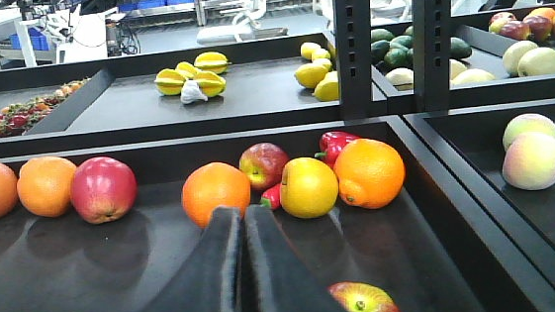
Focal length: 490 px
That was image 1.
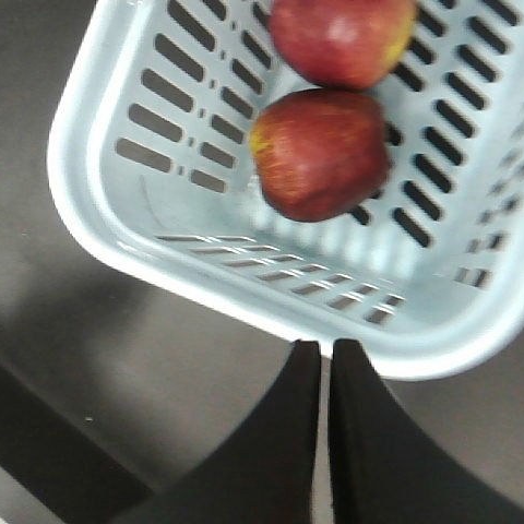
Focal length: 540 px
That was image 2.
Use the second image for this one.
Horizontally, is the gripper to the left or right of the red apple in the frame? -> Left.
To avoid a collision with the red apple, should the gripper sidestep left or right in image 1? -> Left.
